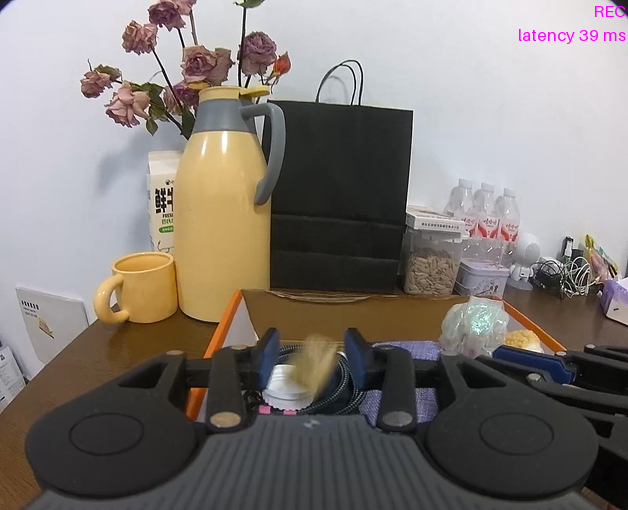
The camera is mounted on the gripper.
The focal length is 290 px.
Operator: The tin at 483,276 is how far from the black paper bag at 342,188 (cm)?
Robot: 31.7cm
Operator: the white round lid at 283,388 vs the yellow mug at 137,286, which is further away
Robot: the yellow mug
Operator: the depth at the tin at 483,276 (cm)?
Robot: 49.4cm
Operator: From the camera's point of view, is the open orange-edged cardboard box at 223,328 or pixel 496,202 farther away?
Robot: pixel 496,202
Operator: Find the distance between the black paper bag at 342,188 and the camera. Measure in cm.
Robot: 47.9cm
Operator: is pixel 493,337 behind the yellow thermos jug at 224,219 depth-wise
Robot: no
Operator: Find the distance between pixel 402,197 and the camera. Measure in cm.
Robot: 47.1cm
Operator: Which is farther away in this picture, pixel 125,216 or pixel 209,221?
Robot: pixel 125,216
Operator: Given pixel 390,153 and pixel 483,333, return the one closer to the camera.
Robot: pixel 483,333
